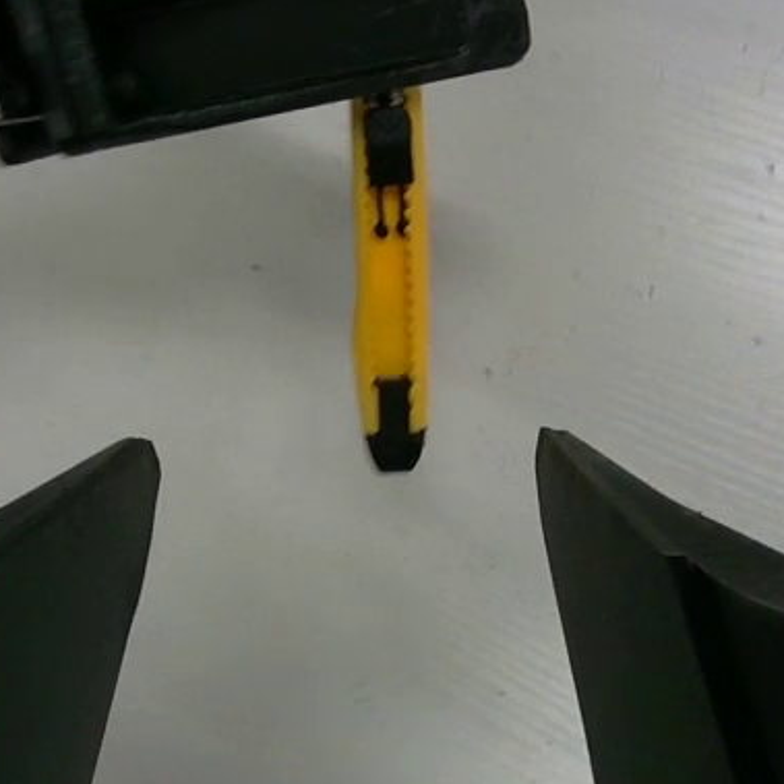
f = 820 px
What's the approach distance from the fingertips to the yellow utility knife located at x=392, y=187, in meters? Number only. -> 0.053
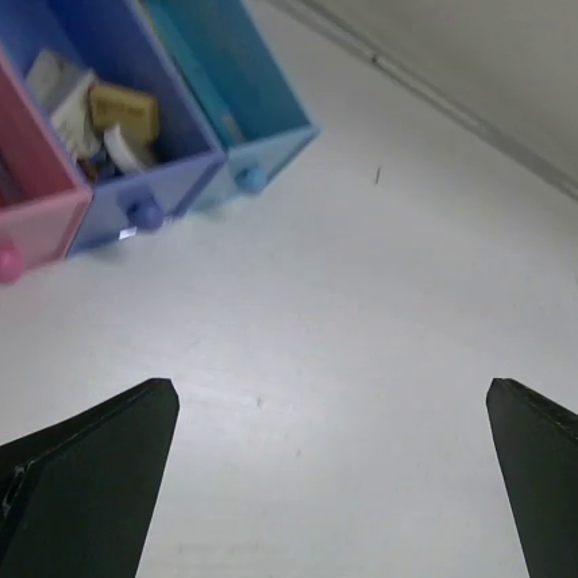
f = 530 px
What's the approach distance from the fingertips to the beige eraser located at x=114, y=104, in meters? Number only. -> 0.194
